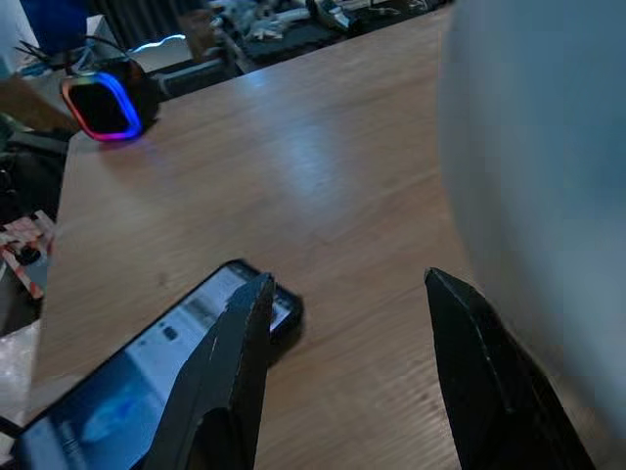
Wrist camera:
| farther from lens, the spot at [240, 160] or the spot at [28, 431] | spot at [240, 160] |
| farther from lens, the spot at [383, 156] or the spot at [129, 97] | spot at [129, 97] |
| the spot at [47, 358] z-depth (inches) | 10.0 |
